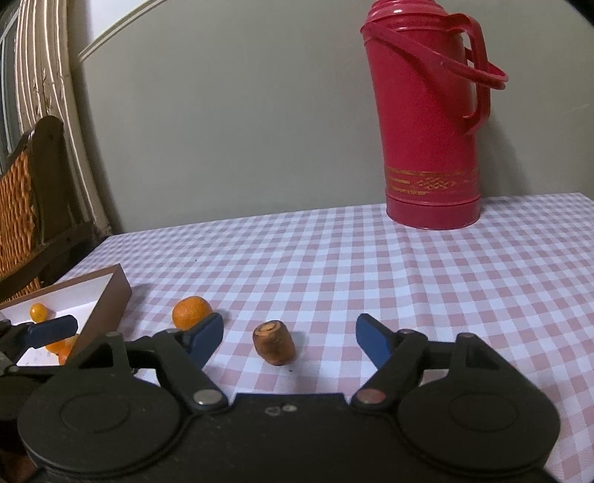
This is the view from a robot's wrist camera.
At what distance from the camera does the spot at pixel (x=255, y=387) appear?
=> Approximately 18.0 cm
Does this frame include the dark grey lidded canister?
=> Nope
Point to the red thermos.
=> (x=431, y=123)
